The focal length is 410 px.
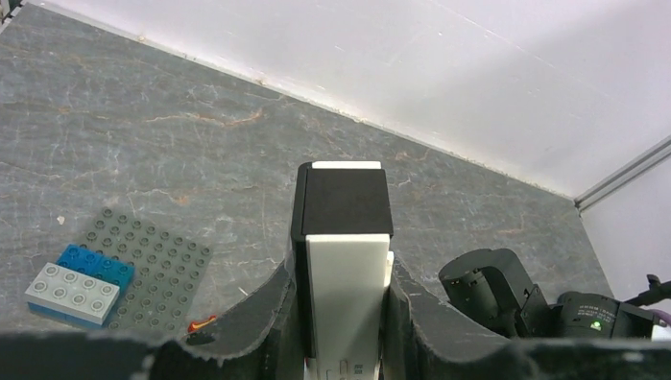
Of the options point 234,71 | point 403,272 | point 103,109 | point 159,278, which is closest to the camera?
point 403,272

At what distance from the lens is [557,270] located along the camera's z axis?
30.74 inches

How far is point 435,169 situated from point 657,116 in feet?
1.539

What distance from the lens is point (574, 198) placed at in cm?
99.6

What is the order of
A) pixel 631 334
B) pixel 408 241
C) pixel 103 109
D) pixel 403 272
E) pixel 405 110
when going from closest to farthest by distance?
pixel 403 272 → pixel 631 334 → pixel 103 109 → pixel 408 241 → pixel 405 110

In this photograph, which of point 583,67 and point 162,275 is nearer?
point 162,275

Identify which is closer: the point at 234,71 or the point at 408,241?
the point at 408,241

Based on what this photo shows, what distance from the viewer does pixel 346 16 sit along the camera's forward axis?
25.77 inches

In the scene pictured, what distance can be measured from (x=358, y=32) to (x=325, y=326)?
2.091ft

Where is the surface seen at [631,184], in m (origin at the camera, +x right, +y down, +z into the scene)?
(0.679, -0.012, 0.917)

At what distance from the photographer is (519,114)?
806mm

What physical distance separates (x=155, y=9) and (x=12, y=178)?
0.335 m

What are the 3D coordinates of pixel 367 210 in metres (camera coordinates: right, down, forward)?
(0.007, 0.005, 0.096)

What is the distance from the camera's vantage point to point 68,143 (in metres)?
0.501

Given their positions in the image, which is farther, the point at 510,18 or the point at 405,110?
the point at 405,110

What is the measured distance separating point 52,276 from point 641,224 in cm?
104.6

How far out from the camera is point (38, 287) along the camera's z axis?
358 millimetres

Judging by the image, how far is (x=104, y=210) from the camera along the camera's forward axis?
18.13 inches

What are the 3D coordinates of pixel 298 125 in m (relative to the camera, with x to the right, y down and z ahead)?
(-0.062, -0.107, 0.694)

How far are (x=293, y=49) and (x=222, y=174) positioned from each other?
0.260 m

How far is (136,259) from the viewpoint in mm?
446

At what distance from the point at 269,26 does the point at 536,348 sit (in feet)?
2.299

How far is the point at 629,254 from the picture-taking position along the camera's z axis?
2.867ft
